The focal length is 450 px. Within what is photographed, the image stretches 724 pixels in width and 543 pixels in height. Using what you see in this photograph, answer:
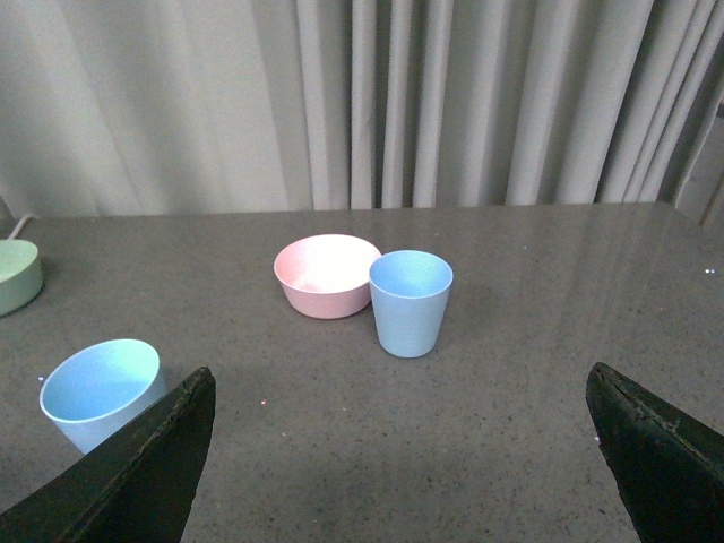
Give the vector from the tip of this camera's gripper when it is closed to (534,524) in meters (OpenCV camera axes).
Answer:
(0.109, 0.146, 0.203)

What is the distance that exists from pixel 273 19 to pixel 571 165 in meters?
0.479

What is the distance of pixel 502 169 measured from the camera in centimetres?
71.8

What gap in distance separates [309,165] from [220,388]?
39.0 cm

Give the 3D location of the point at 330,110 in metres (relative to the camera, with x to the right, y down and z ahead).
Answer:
(-0.044, -0.233, 0.628)

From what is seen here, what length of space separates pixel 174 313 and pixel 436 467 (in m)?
0.331

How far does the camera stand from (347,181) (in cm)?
71.1

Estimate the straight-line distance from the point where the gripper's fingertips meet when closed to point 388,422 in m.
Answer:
0.293

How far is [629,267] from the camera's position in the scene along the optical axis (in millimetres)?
571

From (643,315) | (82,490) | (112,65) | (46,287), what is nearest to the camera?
(82,490)

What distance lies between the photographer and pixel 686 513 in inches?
2.88

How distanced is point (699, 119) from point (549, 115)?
0.219 m

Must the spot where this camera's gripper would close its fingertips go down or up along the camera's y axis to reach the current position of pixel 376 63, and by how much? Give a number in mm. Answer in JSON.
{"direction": "up", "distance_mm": 305}

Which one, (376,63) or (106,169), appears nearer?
(376,63)

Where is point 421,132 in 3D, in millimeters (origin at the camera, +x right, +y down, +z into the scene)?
(85, -208, 649)

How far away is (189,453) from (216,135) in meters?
0.652

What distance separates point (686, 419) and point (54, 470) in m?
0.416

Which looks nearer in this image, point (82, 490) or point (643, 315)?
point (82, 490)

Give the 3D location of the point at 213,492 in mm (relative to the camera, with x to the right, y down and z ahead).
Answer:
(-109, 157, 326)

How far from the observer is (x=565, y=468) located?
0.337 meters

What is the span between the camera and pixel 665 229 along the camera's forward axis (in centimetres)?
65.9

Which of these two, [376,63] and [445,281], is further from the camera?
[376,63]

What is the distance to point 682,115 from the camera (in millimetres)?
621

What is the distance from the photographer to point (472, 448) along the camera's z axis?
35.3 centimetres

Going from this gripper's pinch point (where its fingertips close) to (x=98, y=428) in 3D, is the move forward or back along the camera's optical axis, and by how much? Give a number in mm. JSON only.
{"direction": "forward", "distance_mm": 199}

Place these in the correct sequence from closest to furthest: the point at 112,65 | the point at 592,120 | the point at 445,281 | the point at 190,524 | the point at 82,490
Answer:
1. the point at 82,490
2. the point at 190,524
3. the point at 445,281
4. the point at 112,65
5. the point at 592,120

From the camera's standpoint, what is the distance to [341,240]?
21.90 inches
